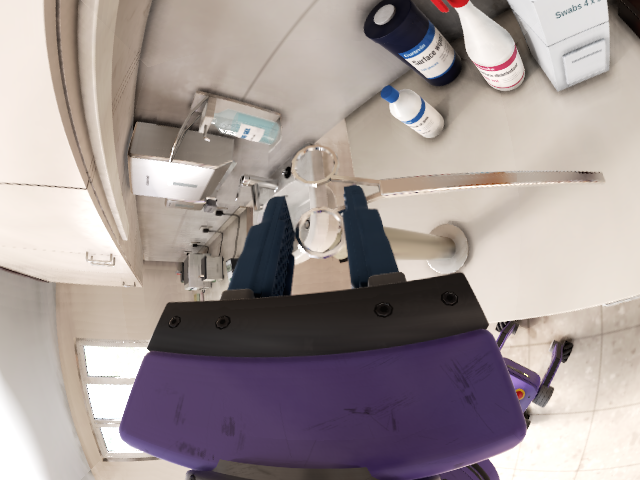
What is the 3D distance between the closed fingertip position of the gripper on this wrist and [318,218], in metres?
0.621

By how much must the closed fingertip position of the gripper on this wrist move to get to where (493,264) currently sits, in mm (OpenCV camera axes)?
(312, 61, 231)

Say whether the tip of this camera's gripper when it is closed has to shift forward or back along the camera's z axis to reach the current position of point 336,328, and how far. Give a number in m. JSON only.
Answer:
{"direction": "back", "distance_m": 0.094}

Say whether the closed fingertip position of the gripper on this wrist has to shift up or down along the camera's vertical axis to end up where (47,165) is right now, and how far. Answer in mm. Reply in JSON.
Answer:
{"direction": "up", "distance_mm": 85}

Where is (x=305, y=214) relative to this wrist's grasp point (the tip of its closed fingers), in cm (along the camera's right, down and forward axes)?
(-0.8, 0.1, 0.7)

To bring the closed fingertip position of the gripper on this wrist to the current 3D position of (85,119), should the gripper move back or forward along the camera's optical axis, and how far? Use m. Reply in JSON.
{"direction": "forward", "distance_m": 0.057}

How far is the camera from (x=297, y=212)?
3.662 ft

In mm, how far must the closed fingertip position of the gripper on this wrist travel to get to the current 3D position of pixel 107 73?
327

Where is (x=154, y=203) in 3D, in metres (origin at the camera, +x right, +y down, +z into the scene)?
(-0.888, -0.196, 1.162)

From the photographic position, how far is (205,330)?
0.207ft

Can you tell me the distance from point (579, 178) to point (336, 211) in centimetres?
22.2

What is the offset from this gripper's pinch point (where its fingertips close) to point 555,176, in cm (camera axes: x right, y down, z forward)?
(19.3, -3.4, -1.2)

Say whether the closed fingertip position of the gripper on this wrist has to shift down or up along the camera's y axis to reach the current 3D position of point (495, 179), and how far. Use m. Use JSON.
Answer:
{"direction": "up", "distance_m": 0.025}

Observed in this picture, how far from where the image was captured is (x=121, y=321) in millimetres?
2216

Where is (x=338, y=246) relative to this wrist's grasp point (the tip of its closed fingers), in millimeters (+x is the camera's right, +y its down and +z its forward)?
(12, 21, -1)

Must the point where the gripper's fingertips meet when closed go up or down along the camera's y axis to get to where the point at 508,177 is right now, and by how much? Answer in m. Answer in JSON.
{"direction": "up", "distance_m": 0.028}

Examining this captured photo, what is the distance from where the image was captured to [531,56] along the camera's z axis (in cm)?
28.4

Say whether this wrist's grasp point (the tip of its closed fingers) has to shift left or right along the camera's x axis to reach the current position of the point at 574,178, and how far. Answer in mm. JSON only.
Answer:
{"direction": "right", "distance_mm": 221}
